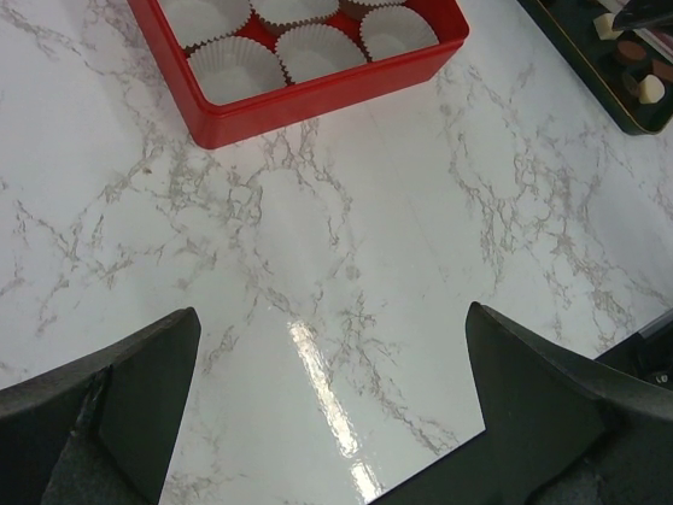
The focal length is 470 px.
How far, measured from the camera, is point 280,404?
1.144ft

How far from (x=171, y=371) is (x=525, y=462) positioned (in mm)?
89

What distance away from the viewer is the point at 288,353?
0.359m

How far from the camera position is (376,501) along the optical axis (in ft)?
1.172

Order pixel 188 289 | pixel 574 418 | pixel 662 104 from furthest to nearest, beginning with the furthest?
1. pixel 662 104
2. pixel 188 289
3. pixel 574 418

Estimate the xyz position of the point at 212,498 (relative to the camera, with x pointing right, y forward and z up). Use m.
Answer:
(-0.085, 0.320, -0.169)

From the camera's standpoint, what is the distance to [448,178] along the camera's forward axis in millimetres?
445

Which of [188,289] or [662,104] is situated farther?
[662,104]

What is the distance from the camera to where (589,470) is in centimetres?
7.7

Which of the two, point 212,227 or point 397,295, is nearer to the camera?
point 212,227

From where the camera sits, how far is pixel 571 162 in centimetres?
50.5

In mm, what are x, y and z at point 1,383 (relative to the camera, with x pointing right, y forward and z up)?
(-212, 293, -83)

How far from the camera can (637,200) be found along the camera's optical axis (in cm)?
52.8

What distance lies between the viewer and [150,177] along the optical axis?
352mm

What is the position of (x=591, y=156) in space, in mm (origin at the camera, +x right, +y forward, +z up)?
(280, 518, 106)

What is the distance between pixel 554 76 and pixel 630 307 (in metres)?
0.264

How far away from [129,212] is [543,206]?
0.385 metres

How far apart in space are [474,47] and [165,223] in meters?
0.361

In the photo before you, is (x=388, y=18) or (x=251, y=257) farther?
(x=388, y=18)

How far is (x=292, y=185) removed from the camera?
39.0 cm

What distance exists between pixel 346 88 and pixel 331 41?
56 millimetres

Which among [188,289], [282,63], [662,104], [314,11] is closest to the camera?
[188,289]

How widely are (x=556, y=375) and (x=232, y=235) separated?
303 mm
